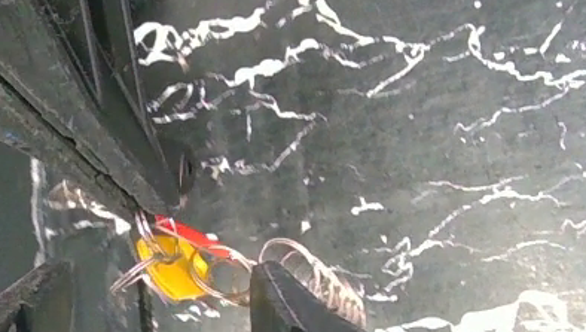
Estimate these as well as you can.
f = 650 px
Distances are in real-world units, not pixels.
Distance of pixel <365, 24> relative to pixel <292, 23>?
About 0.043 m.

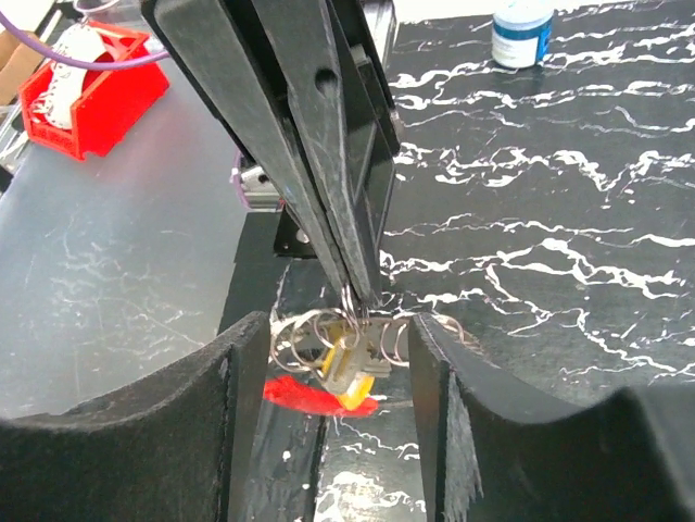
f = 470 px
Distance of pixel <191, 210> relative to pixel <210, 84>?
About 0.413 m.

